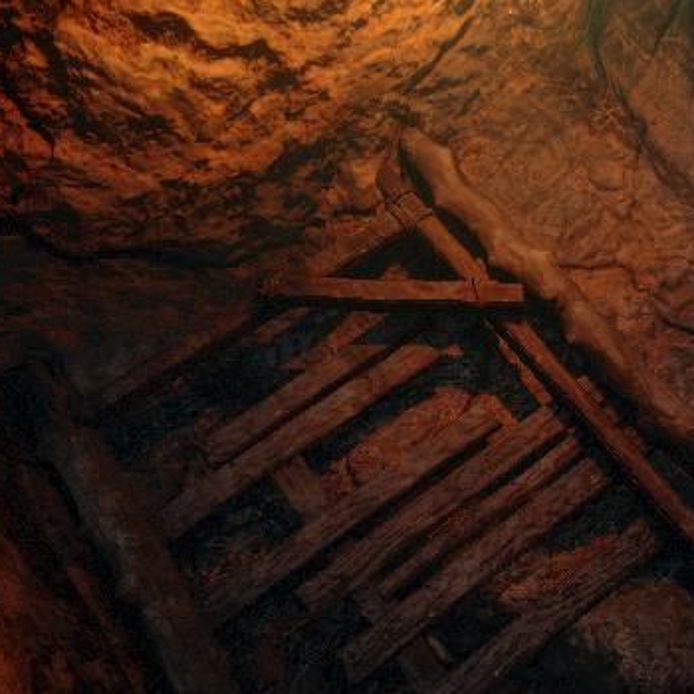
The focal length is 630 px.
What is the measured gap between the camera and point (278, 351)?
5.71 meters

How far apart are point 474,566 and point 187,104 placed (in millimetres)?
3384

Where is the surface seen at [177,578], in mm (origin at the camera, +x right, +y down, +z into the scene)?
(-1066, 1510, 4233)

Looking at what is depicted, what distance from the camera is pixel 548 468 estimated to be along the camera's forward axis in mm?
4237

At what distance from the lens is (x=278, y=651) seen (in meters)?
4.31

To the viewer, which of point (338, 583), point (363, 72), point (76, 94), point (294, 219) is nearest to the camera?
point (76, 94)

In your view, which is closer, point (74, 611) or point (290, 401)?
point (74, 611)

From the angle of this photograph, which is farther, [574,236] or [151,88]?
[574,236]

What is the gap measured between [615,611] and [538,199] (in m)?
3.60

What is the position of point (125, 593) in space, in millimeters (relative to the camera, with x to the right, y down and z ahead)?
(-1325, 1533, 4063)

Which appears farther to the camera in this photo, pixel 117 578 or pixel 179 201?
pixel 179 201

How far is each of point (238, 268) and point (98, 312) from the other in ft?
3.63

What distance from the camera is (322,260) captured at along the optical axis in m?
5.06

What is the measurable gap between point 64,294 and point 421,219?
2605mm

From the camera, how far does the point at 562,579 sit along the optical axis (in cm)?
398

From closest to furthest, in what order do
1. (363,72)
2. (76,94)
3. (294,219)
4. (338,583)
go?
(76,94)
(338,583)
(363,72)
(294,219)

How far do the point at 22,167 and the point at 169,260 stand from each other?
124 cm

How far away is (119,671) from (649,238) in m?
5.03

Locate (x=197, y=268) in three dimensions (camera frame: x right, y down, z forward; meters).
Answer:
(-1.11, -0.58, 5.25)

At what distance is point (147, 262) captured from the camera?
194 inches

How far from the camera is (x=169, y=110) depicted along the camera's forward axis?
4.08m

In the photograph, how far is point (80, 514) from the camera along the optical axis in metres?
4.52

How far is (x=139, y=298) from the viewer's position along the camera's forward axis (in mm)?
5209
